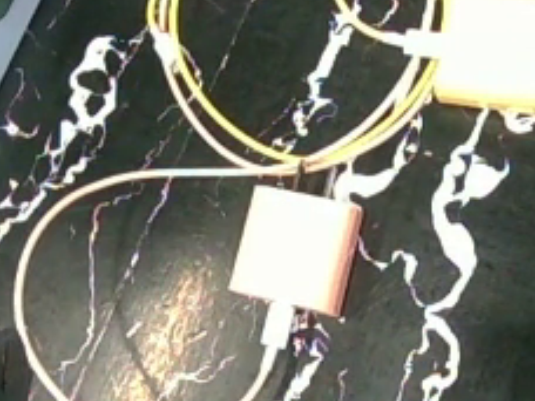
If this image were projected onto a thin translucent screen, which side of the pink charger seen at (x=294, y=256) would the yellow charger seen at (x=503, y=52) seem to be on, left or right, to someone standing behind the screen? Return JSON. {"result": "left"}
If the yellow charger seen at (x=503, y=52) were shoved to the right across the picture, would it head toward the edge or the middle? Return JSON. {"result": "the edge"}
